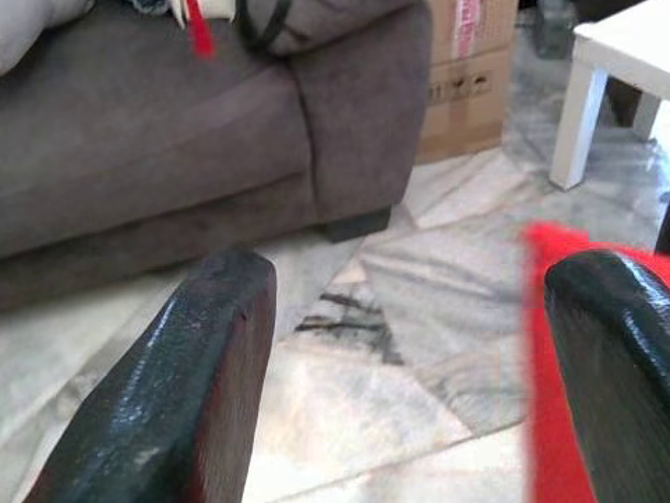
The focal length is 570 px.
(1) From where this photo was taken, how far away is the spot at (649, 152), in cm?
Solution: Maybe 119 cm.
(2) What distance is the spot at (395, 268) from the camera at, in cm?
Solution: Estimated at 104 cm.
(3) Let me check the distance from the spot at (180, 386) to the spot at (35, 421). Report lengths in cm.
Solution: I get 97 cm.
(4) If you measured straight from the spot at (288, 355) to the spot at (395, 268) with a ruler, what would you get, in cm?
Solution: 25 cm or so.
